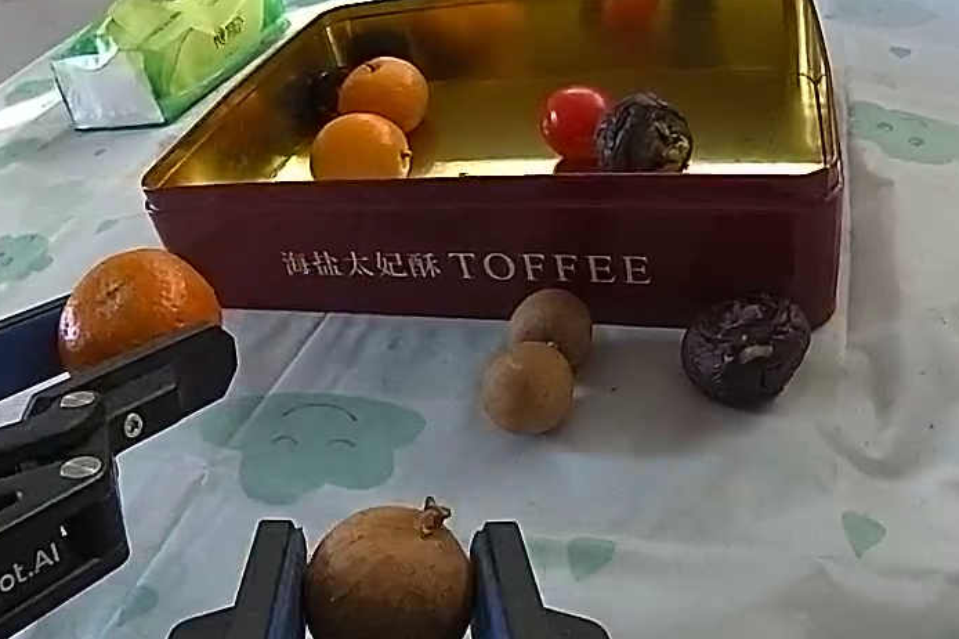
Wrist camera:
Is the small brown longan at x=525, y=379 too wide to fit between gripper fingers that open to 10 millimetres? Yes
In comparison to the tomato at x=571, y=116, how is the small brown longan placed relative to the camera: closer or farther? closer
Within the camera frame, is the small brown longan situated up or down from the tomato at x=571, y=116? down
